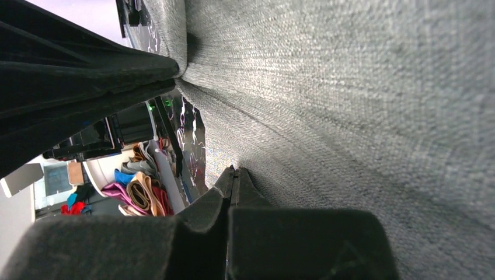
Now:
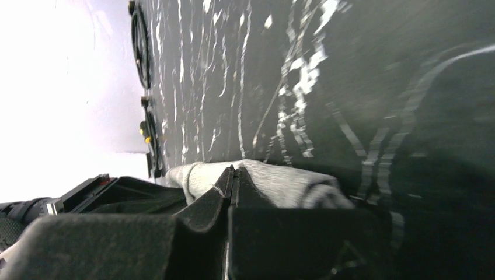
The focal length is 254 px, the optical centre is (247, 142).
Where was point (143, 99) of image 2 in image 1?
out of view
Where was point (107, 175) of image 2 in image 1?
out of view
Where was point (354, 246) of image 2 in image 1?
on the gripper
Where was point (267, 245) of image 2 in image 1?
on the gripper
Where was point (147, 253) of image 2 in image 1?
on the gripper
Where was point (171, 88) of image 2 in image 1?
out of view
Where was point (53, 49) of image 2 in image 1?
out of view
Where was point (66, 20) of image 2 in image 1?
out of view
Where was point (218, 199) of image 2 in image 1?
on the gripper
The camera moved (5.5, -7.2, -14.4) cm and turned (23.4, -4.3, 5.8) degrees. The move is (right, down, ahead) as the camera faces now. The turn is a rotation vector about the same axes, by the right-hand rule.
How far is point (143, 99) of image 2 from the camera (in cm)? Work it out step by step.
In image 1: out of view, so can't triangulate
Depth ≈ 56.5 cm
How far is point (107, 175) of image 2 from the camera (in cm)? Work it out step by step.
In image 1: out of view, so can't triangulate
Depth ≈ 27.9 cm
